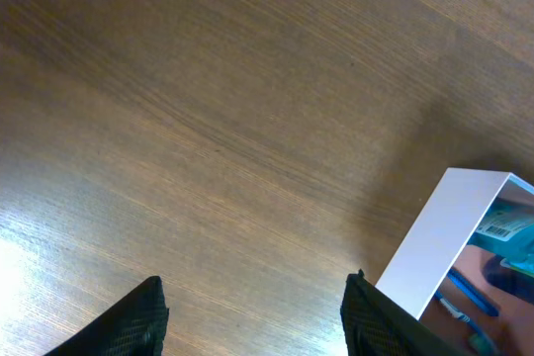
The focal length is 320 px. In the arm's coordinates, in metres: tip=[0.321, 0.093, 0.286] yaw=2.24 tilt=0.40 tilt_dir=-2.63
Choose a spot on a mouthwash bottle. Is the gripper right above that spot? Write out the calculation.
Mouthwash bottle: at (527, 236)
Spot straight below the gripper: (239, 192)
Offset right in the picture ~ 0.273 m
Offset up in the picture ~ -0.030 m
Picture right, in the arm's axes = (cos(yaw), sin(yaw)) = (cos(2.24), sin(2.24)) = (-0.620, 0.784)
Picture up, in the arm's axes = (-sin(yaw), cos(yaw)) = (-0.784, -0.620)
Move = offset right * picture right + offset up * picture up = 0.273 * (-0.620, 0.784) + (-0.030) * (-0.784, -0.620) = (-0.146, 0.233) m
Goal = tip + move = (0.321, 0.093) + (-0.146, 0.233) = (0.175, 0.326) m
Distance to move = sqrt((-0.146)**2 + 0.233**2) = 0.275 m
Lined up (within 0.02 m)? 0.275 >= 0.02, so no
